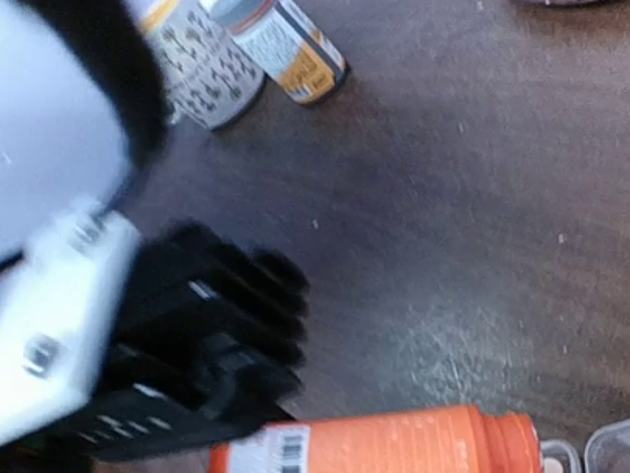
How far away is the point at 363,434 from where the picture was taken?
5.95 inches

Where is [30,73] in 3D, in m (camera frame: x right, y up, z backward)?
(-0.351, 0.202, -0.567)

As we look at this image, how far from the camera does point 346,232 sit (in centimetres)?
31.9

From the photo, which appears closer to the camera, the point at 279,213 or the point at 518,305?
the point at 518,305

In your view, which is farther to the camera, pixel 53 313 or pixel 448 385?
pixel 448 385

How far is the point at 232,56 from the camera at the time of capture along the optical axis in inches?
18.08

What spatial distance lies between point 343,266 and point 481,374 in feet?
0.367

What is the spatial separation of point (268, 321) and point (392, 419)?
0.298 ft

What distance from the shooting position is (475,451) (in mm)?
138

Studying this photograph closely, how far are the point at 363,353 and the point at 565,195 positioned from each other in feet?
0.423

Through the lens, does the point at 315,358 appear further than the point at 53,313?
Yes

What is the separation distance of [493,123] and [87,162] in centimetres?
52.8

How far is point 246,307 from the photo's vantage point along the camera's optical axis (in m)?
0.080

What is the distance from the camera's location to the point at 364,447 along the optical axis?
0.482 ft

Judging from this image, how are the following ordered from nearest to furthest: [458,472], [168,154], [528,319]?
[458,472], [528,319], [168,154]

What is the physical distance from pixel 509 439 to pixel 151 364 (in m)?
0.119

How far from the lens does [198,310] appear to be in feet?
0.236

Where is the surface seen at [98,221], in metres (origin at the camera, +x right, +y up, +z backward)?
(-0.040, 0.003, -0.092)

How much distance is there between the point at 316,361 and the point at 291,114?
0.741 ft

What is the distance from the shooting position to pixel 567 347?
0.653 ft

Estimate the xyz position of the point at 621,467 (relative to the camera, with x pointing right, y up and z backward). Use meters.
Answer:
(0.114, -0.085, -0.160)

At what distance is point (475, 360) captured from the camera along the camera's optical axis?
0.224m

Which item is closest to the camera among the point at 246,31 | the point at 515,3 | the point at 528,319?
the point at 528,319
